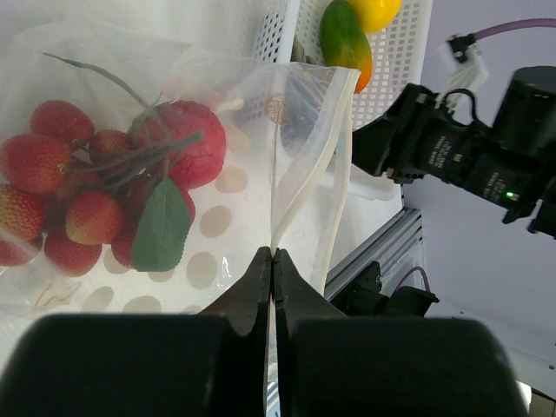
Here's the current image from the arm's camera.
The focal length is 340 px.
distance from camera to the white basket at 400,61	19.8 inches.
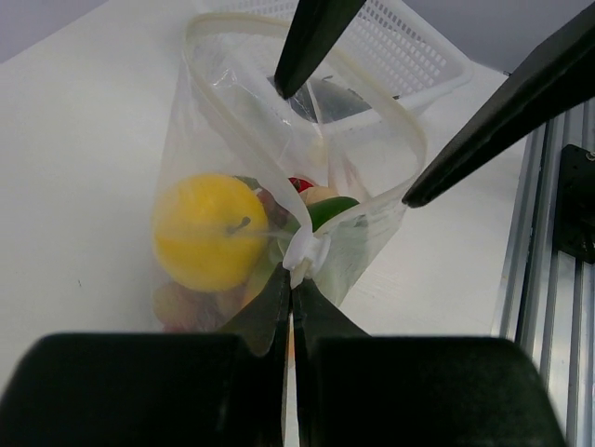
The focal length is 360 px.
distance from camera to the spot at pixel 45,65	19.5 inches.
